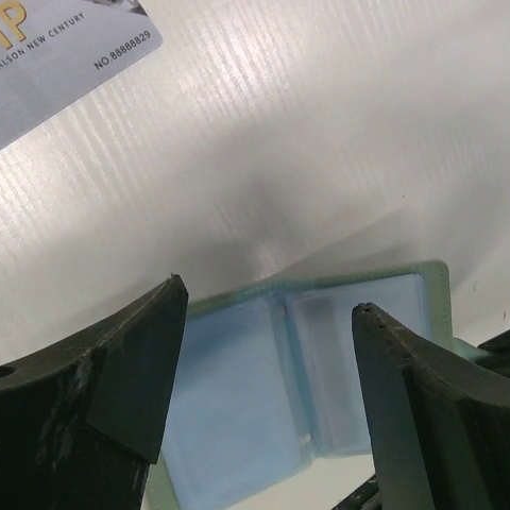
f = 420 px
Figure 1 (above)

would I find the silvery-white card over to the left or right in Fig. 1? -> left
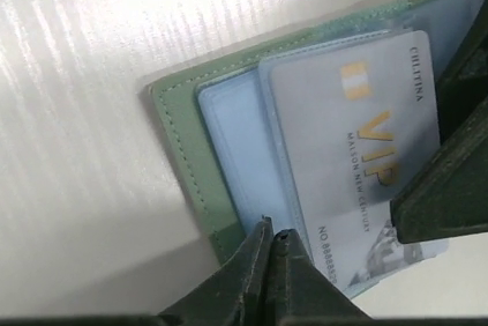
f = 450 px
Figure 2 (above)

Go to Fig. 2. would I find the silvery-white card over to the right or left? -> right
